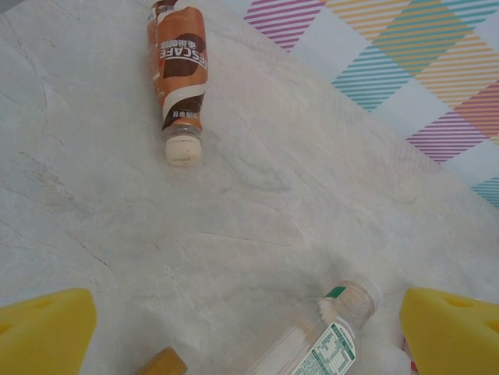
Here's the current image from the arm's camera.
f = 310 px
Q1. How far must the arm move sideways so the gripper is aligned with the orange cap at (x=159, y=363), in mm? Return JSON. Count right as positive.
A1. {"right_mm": -53}

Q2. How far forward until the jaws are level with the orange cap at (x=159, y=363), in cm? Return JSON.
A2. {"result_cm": 5.2}

